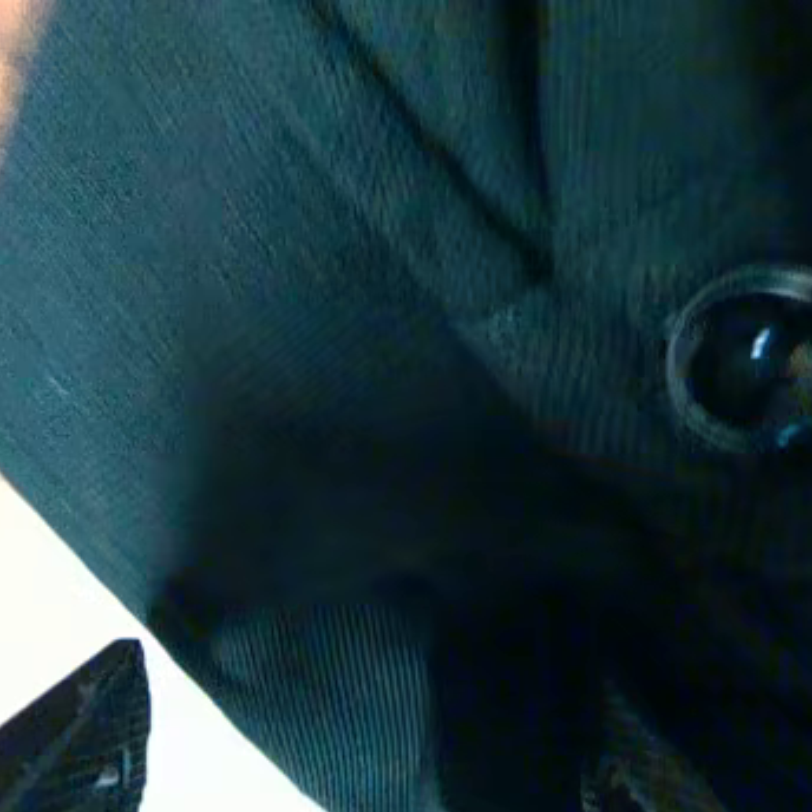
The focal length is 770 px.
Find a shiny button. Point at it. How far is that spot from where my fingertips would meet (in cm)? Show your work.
Where the fingertips would meet: at (364, 702), depth ≈ 9.5 cm
Shiny button: at (768, 334), depth ≈ 9.6 cm
Forward = object depth − fingertip depth = 9.6 − 9.5 = 0.1 cm
Right of the fingertips ≈ 5.1 cm
Down from the fingertips ≈ -4.6 cm
Distance = √(forward² + right² + down²) = √(0.1² + 5.1² + (-4.6)²) = 6.9 cm
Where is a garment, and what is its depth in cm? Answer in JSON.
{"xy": [364, 215], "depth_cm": 10.4}
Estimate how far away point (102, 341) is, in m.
0.119
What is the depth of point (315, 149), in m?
0.104
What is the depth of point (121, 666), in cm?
8.4
